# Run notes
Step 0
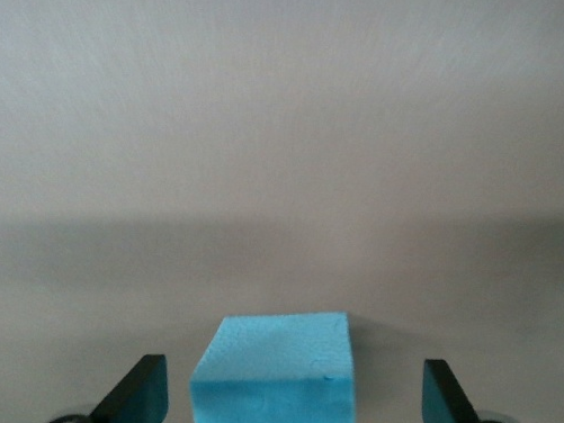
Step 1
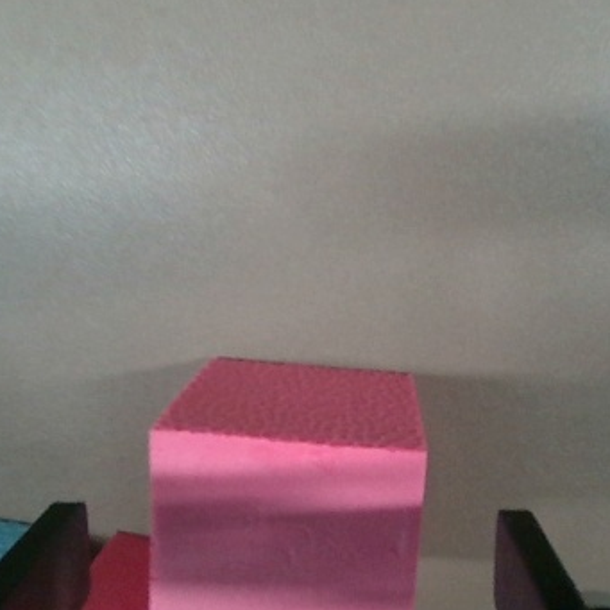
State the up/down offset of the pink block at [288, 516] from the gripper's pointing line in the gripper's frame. up by 1.2 cm
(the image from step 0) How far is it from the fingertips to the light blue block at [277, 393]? ~1.7 cm
